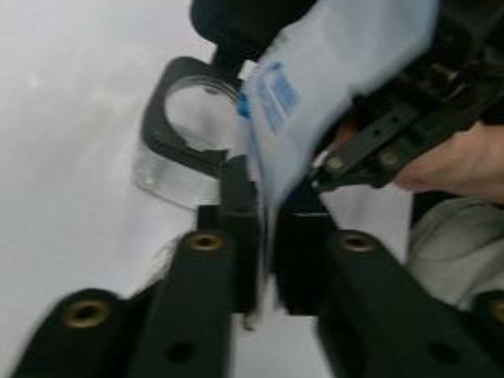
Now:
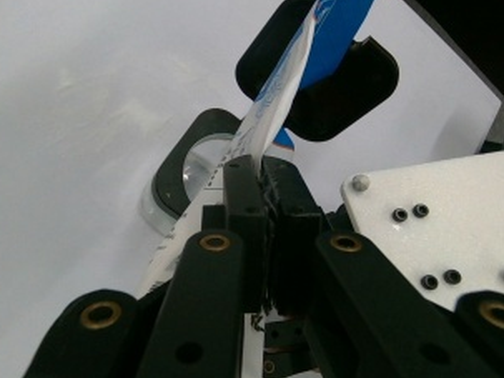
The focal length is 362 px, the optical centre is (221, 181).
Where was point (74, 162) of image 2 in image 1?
[59, 151]
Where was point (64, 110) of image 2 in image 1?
[38, 108]
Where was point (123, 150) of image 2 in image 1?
[104, 133]
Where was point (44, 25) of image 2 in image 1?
[1, 39]
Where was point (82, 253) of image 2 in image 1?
[88, 232]
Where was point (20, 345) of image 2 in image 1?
hidden
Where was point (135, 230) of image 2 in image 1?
[134, 201]
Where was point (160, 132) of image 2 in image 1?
[134, 111]
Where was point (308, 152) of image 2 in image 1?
hidden
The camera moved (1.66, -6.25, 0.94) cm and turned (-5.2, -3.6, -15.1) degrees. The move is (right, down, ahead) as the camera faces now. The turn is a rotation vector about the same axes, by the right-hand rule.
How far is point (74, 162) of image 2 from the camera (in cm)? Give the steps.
Match in image 1: (59, 151)
Lens distortion: small
Corrected for the turn = (59, 151) rotated by (5.2, 3.6, 15.1) degrees = (100, 81)
Parallax in y = 81 - 162 = -81 px
Pixels from centre = 81 - 181 = -100 px
Depth = (focal length * move down - pixels from centre * move ahead) / parallax = (362 * (-6.25) - (-100) * 0.94) / (-81) = (-2262.5 - (-94)) / (-81) = -2168.5 / (-81) = 26.8 cm
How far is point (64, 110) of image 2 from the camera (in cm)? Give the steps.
Match in image 1: (38, 108)
Lens distortion: small
Corrected for the turn = (38, 108) rotated by (5.2, 3.6, 15.1) degrees = (90, 33)
Parallax in y = 33 - 110 = -77 px
Pixels from centre = 33 - 181 = -148 px
Depth = (focal length * move down - pixels from centre * move ahead) / parallax = (362 * (-6.25) - (-148) * 0.94) / (-77) = (-2262.5 - (-139.12)) / (-77) = -2123.38 / (-77) = 27.6 cm
